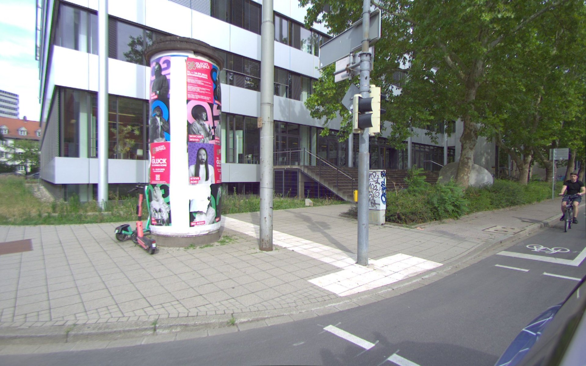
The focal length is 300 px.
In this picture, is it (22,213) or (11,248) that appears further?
(22,213)

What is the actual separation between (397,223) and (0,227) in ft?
35.1

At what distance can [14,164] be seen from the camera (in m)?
78.7

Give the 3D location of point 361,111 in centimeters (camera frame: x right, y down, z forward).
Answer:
(121, -111, 510)

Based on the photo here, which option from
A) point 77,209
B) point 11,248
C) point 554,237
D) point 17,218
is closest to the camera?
point 11,248

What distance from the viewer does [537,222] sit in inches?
399

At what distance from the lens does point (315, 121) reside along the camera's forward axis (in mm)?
24078

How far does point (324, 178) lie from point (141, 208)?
1166cm

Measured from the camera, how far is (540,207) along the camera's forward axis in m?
15.1

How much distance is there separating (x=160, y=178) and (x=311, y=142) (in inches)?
739

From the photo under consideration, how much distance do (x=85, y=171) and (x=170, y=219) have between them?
11.3 m

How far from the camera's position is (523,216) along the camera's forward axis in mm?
11563

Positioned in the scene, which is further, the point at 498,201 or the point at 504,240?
the point at 498,201

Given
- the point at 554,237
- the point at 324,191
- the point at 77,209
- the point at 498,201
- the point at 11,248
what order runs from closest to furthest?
1. the point at 11,248
2. the point at 554,237
3. the point at 77,209
4. the point at 498,201
5. the point at 324,191

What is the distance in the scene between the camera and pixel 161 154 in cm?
608

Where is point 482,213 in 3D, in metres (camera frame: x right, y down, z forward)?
(7.51, 1.27, 11.77)

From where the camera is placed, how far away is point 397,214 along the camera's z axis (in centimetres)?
910

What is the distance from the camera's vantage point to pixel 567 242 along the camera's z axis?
7410 millimetres

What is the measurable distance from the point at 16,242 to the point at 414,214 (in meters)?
10.00

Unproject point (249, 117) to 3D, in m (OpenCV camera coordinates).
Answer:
(-3.13, -4.68, 23.93)

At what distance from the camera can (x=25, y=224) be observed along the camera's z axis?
810 centimetres

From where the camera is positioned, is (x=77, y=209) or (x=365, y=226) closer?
(x=365, y=226)

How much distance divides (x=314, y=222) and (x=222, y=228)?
2.82 metres
